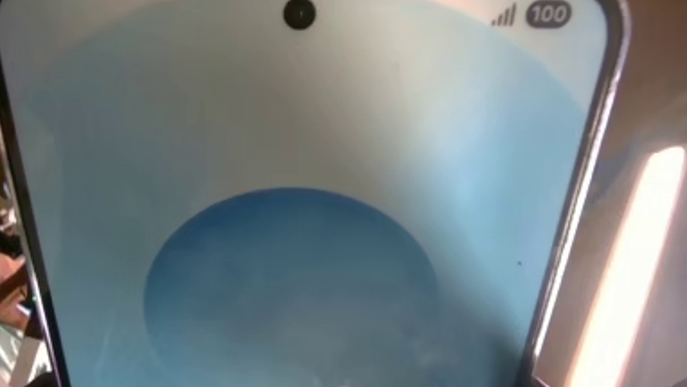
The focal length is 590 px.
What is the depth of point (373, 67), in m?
0.065
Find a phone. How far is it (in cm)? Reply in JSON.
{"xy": [303, 130], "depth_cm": 6.9}
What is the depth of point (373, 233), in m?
0.074
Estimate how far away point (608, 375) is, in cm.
186.0
